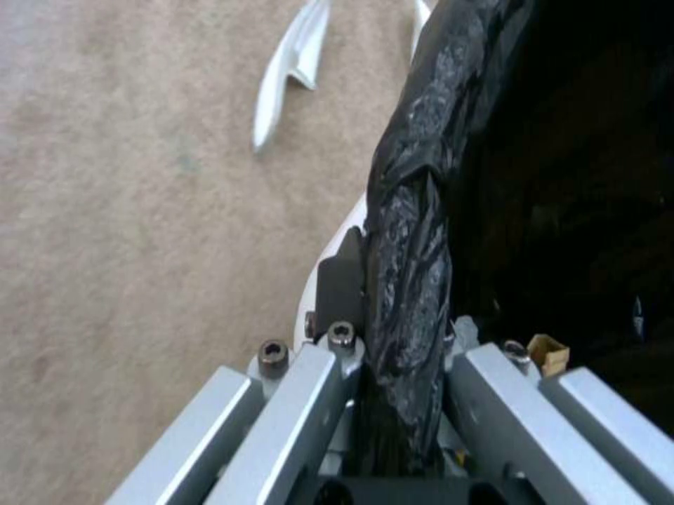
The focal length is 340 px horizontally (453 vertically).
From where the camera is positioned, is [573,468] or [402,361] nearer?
[573,468]

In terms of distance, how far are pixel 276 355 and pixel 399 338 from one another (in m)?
0.04

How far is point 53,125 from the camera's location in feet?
1.37

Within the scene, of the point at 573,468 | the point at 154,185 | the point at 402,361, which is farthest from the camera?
the point at 154,185

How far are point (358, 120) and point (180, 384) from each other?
0.38 metres

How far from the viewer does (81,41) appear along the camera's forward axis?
18.58 inches

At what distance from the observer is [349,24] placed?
62.9 cm

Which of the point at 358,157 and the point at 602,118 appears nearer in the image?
the point at 602,118

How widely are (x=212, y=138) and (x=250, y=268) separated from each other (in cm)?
15.8

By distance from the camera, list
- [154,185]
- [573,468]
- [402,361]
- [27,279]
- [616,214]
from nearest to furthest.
[573,468], [402,361], [616,214], [27,279], [154,185]

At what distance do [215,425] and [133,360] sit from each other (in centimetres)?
33.4

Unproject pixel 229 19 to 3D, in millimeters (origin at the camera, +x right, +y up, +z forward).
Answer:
(-175, 287, 558)

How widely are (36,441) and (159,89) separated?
344 mm

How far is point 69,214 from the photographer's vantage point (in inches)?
15.06

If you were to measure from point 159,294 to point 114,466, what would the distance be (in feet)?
0.43

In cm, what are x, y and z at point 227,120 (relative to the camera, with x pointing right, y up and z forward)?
(-15.4, 14.0, 48.3)

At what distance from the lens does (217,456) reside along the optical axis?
71 millimetres

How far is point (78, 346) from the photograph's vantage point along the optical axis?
1.113ft

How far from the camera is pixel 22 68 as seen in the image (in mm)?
434

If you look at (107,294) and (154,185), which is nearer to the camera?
(107,294)

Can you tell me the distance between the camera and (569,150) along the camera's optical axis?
0.17 metres

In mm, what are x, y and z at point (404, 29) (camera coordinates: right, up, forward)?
(132, 326, 664)

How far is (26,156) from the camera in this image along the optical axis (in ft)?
1.29
